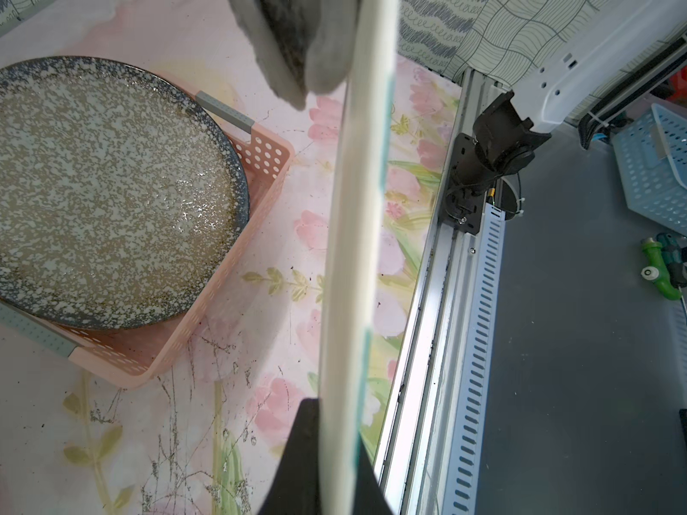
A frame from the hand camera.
I'd like the distance from the camera to point (26, 165). Tell me briefly. Answer: Approximately 25.4 centimetres.
what's the real distance point (208, 353) to point (137, 216)
Tell me briefly. Answer: That's roughly 16.7 centimetres.
What is the true 3D distance from point (107, 36) to point (201, 277)? Tell me briefly. Answer: About 42.9 centimetres.
Tell me the distance from the viewpoint to point (201, 277). Tell me briefly. Answer: I'd say 34.4 centimetres.
Say whether point (624, 396) sits closer to the lens than point (146, 286) does. Return a boolean. Answer: false
How distant is point (146, 286) from point (624, 396)? Tell me briefly. Answer: Around 66.3 centimetres.
I need to know: is point (107, 36) nearer the camera than point (137, 216) is? Return a boolean. Answer: false
